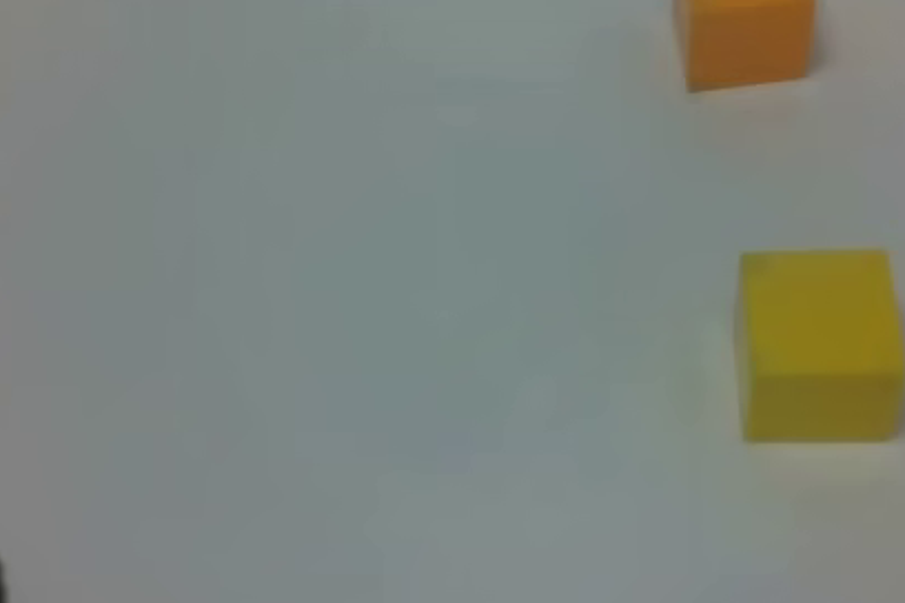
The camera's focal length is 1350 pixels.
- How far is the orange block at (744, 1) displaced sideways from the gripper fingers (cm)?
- My estimate is 10.1 centimeters to the right.
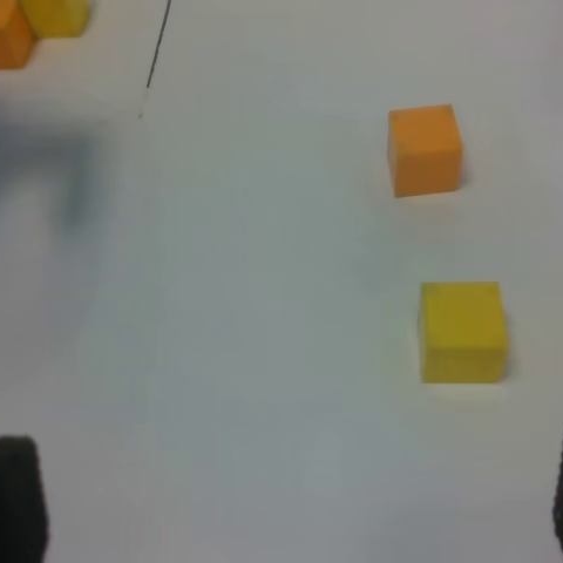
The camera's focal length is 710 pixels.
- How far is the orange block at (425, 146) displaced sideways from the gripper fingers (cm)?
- My estimate is 9.8 centimeters to the right.
